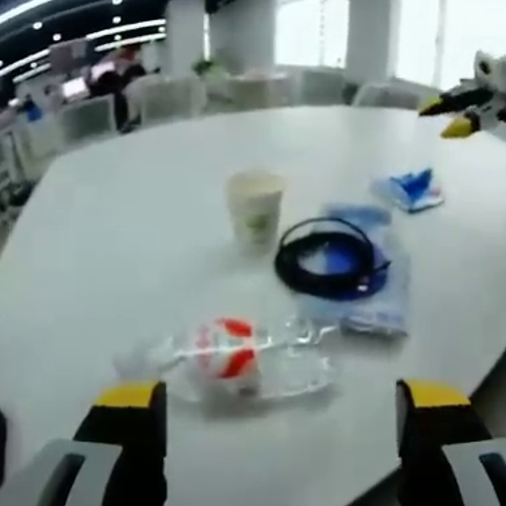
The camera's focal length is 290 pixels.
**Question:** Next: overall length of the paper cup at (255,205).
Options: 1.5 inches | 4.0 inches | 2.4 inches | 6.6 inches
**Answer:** 4.0 inches

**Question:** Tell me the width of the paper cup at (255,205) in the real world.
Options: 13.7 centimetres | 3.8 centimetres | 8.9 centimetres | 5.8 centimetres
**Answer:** 5.8 centimetres

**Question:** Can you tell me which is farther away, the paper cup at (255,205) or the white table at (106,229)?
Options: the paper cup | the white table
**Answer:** the white table

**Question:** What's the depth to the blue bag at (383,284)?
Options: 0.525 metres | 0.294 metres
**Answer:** 0.294 metres

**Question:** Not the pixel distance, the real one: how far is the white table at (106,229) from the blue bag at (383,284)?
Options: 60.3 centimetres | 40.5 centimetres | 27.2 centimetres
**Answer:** 40.5 centimetres

